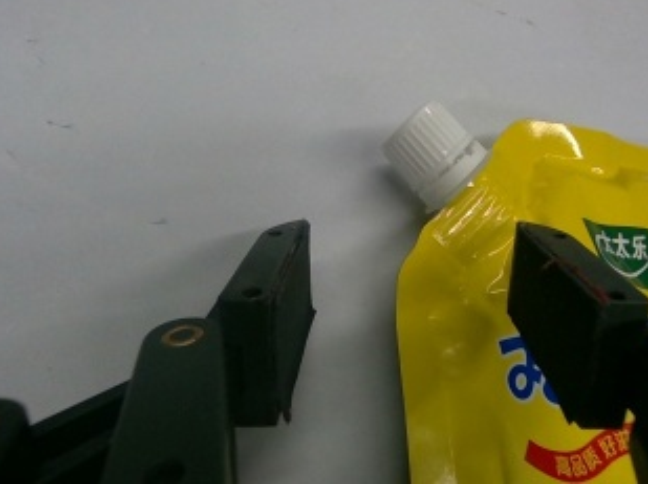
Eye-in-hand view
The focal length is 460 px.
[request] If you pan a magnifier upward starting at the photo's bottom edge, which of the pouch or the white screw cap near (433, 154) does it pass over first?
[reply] the pouch
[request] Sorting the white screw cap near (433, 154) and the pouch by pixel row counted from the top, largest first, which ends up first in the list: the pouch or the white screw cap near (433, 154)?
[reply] the pouch
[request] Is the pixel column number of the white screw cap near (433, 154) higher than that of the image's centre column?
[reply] yes
